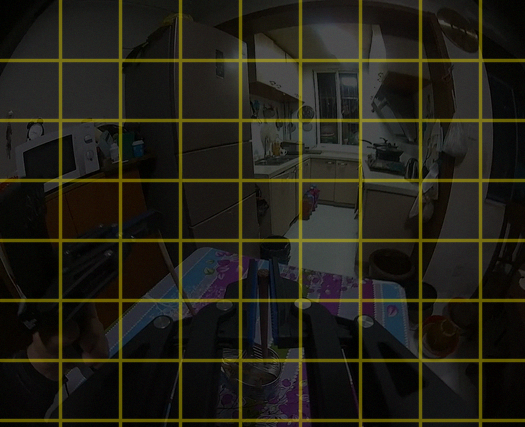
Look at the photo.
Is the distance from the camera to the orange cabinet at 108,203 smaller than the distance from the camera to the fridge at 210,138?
yep

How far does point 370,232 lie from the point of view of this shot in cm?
around 148.3 cm

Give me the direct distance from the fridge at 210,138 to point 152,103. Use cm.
around 36.9 cm

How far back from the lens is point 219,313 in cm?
around 7.2 cm

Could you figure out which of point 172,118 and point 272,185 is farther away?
point 272,185

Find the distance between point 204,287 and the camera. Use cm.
around 58.6 cm

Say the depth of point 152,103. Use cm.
around 77.5 cm

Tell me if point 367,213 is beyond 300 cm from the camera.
nope

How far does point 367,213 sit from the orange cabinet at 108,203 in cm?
around 167.7 cm

